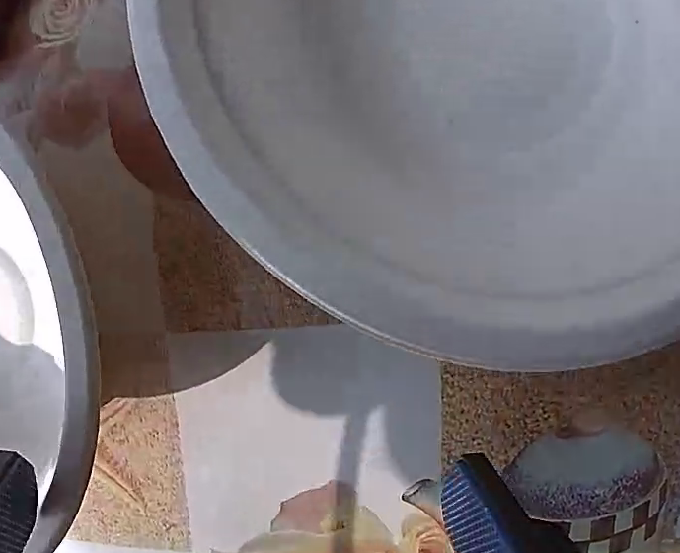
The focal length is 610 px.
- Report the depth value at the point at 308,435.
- 16.2cm.
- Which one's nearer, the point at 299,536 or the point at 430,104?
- The point at 430,104.
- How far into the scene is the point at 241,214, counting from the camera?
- 11.3cm.
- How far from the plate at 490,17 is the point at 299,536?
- 15.2cm.
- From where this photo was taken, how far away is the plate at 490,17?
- 13.9cm.
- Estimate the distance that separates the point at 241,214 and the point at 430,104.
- 5.9cm.
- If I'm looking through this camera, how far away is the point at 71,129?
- 16.0cm.
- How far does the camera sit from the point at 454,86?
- 14.2cm.
